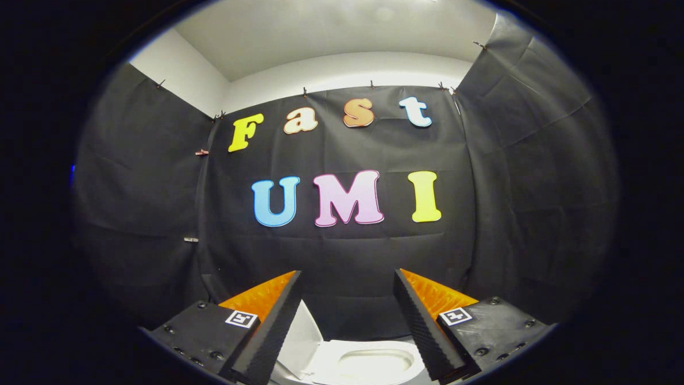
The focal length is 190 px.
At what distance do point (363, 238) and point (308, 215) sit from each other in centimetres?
33.2

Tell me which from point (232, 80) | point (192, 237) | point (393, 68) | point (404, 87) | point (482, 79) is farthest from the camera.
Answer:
point (232, 80)

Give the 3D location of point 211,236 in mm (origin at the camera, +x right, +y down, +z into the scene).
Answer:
(-946, 351, 1083)

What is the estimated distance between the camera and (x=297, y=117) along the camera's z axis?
1307 mm

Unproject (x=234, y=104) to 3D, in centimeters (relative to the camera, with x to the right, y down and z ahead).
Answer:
(-134.6, -124.7, 181.2)

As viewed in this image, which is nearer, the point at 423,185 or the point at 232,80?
the point at 423,185

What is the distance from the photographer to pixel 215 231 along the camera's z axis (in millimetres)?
1087

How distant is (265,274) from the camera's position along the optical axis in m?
0.976

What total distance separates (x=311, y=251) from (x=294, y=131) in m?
0.931

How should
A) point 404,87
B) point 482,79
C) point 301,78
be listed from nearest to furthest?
1. point 482,79
2. point 404,87
3. point 301,78

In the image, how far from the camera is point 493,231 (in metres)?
0.765

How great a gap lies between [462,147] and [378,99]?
750 millimetres

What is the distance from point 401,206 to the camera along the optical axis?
3.187 ft

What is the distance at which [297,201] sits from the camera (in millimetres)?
1053

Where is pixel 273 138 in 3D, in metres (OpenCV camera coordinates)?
(-0.497, -0.452, 1.255)

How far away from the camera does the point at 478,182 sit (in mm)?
911

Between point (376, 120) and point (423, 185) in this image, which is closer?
point (423, 185)

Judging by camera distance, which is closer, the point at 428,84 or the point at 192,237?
the point at 192,237

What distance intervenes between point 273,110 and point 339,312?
1.764 metres

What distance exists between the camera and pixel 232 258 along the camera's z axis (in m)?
1.026

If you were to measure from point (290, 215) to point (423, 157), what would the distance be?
0.875m

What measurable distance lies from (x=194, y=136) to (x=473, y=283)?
2.474 metres

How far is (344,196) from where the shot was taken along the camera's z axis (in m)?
1.024
